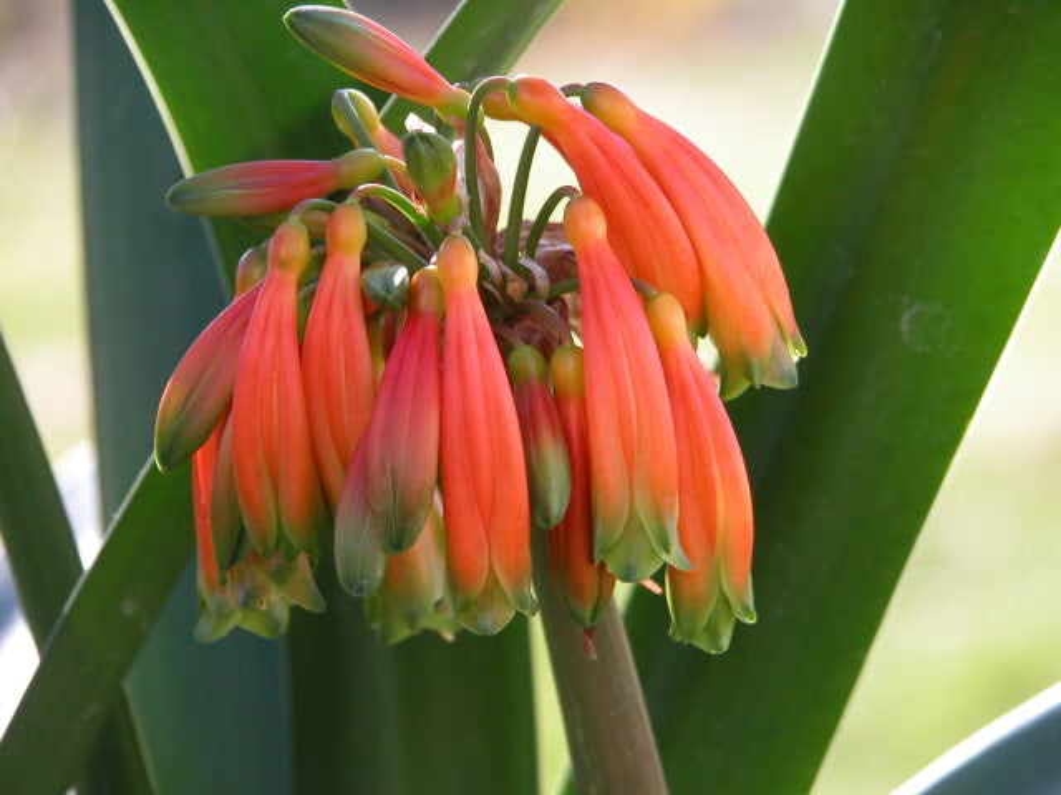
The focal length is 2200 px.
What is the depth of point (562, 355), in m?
0.21
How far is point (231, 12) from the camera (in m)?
0.25
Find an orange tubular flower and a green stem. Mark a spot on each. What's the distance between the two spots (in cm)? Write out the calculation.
Orange tubular flower: pixel (481, 461), depth: about 20.0 cm
Green stem: pixel (519, 196), depth: about 20.4 cm
Gap across the image: about 2.5 cm
Depth gap = 20.4 - 20.0 = 0.4 cm
Total distance = sqrt(gap across the image^2 + depth gap^2) = sqrt(2.5^2 + 0.4^2) = 2.5 cm
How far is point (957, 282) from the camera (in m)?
0.24
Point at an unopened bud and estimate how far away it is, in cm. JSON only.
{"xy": [433, 173], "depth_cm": 20.1}
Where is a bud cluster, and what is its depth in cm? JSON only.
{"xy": [478, 365], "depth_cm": 20.1}
